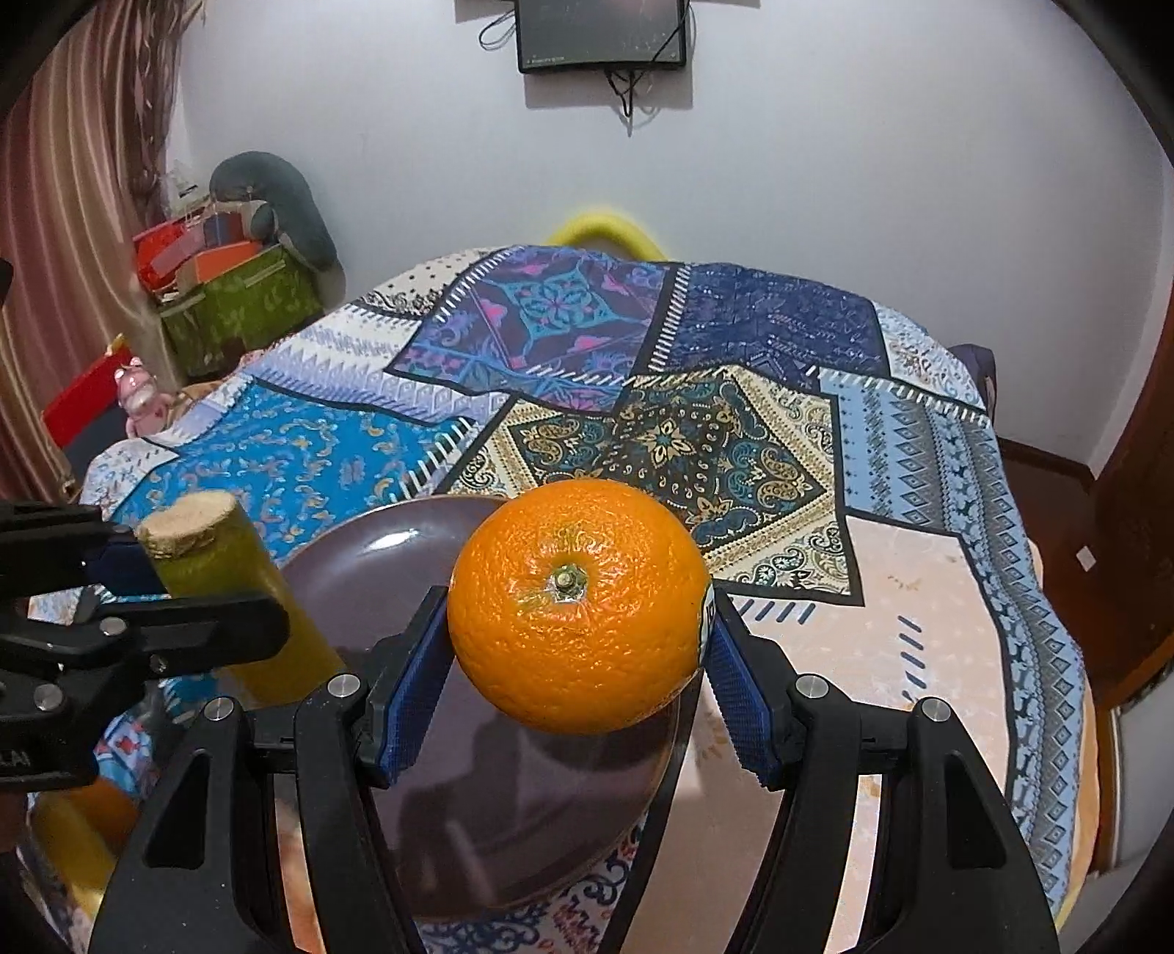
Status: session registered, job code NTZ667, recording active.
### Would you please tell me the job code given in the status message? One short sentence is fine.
The job code is NTZ667.

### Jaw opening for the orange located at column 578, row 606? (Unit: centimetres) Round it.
Probably around 6 centimeters.

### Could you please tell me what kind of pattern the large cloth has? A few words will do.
Patchwork of ornate printed panels

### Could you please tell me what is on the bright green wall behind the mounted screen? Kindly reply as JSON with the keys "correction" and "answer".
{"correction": "The wall behind the screen is not bright green; it is a pale whitish grey.", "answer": "Apart from the screen and its dangling cables, the wall looks mostly bare."}

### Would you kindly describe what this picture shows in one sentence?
A black gripper holds up a round fruit over a plate on a cloth-covered surface in a room, with a screen on the far wall.

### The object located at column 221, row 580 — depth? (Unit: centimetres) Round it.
It's about 8 centimeters away.

